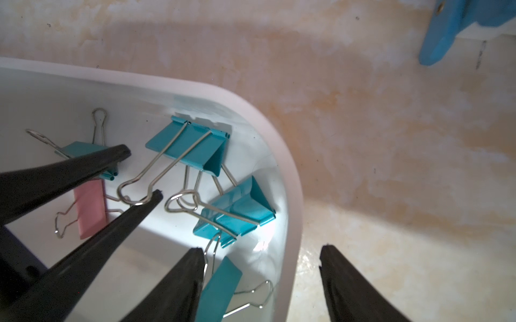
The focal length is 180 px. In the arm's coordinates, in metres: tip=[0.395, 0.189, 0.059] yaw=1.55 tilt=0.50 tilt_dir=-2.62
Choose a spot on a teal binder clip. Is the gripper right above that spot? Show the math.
Teal binder clip: pixel (205, 157)
Where the gripper would land: (275, 225)
Offset right in the image ≈ -0.051 m
Offset up in the image ≈ 0.050 m
Image right, in the arm's axes = (cos(yaw), sin(yaw)) = (cos(1.55), sin(1.55)) = (0.021, 1.000)
Image up, in the arm's axes = (-sin(yaw), cos(yaw)) = (-1.000, 0.021)
Move = offset right × image right + offset up × image up = -0.051 × (0.021, 1.000) + 0.050 × (-1.000, 0.021) = (-0.051, -0.050) m
New position = tip + move = (0.395, 0.189) + (-0.051, -0.050) = (0.344, 0.139) m
Length of the move = √((-0.051)² + (-0.050)²) = 0.071 m
Lined up (within 0.02 m)? 0.071 ≥ 0.02, so no
